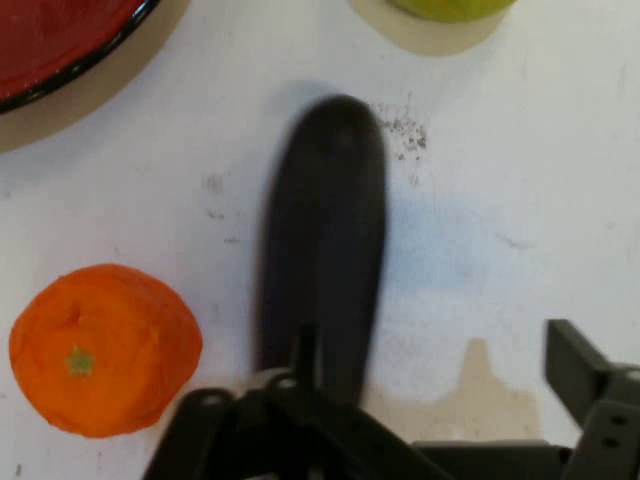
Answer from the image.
Please report the distance between the lens and pixel column 536, row 326.
a. 12.5 centimetres
b. 50.5 centimetres
c. 6.2 centimetres
d. 25.1 centimetres
d
Are the camera and pixel column 396, row 185 separated by more than 50 centimetres?
a. Yes
b. No
b
Guess how far pixel column 169, row 328 is from the lens.
a. 13.6 centimetres
b. 22.0 centimetres
c. 35.5 centimetres
b
Distance of pixel column 604, row 280 from the lens?
a. 5.7 centimetres
b. 9.3 centimetres
c. 25.3 centimetres
d. 15.4 centimetres
c
